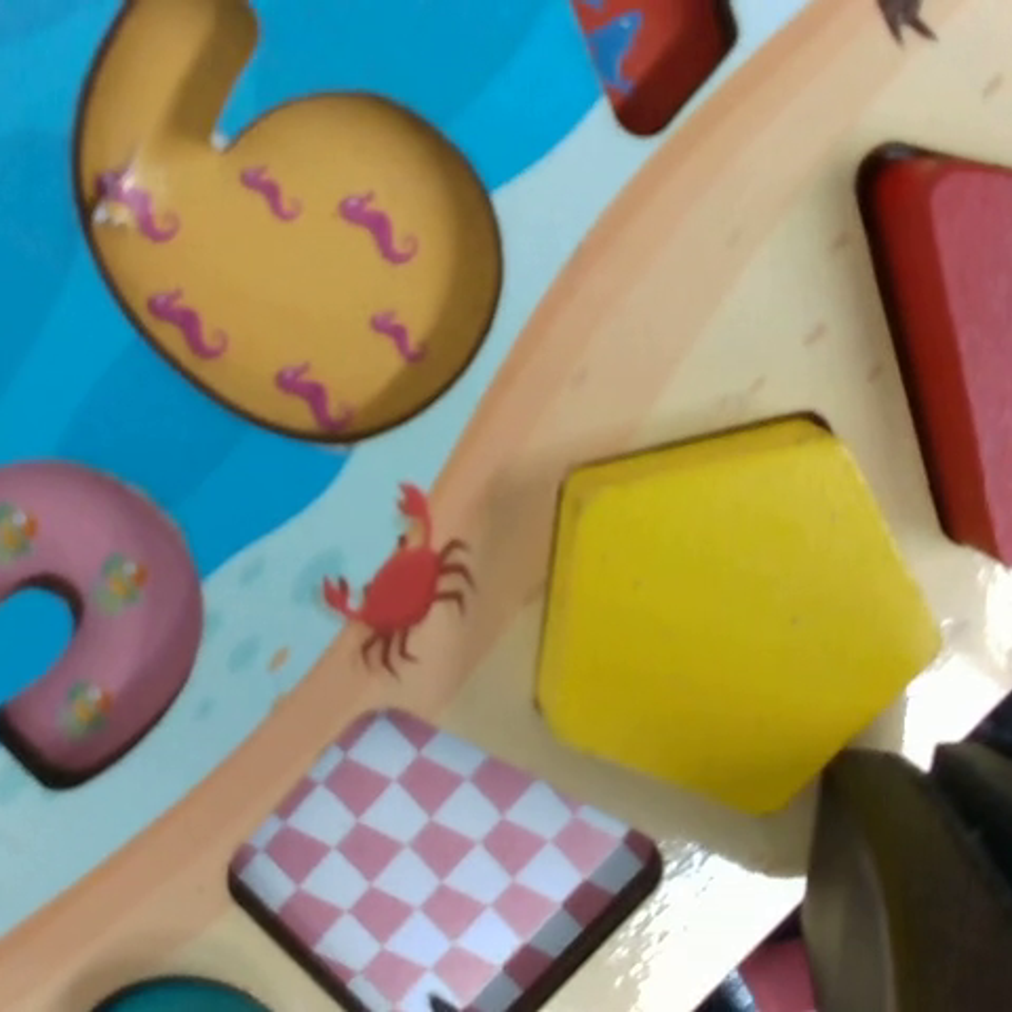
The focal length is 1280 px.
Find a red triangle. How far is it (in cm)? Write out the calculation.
Location: (998, 359)
Opposite edges: (975, 163), (975, 547)
Span in the image = 547 - 163 = 384 px
Real span ≈ 3.3 cm
Depth = focal length × real span / span in the image = 1280 × 3.3 / 384 = 11.0 cm
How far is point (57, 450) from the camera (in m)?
0.110
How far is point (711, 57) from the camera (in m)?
0.106
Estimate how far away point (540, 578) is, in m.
0.117
